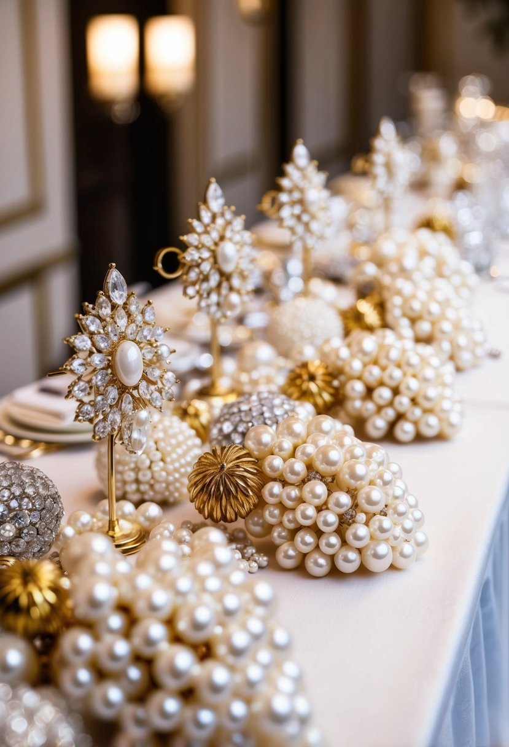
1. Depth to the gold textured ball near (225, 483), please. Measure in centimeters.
~110.5 cm
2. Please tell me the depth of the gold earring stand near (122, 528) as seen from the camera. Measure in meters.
~1.131 m
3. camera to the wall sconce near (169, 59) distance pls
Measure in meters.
~3.458 m
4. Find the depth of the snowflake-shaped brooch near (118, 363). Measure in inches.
~41.5 in
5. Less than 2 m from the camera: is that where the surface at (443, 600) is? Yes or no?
yes
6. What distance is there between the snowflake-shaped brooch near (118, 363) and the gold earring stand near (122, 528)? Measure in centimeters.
~15.5 cm
